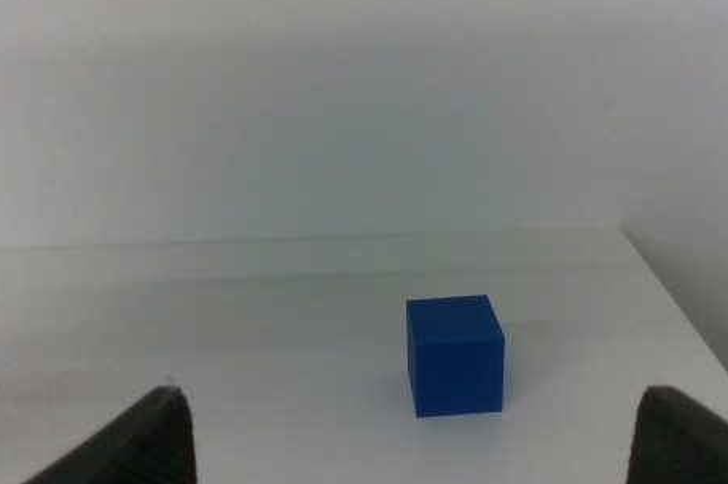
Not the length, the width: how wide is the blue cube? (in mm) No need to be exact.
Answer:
approximately 54 mm
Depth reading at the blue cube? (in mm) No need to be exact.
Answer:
approximately 395 mm
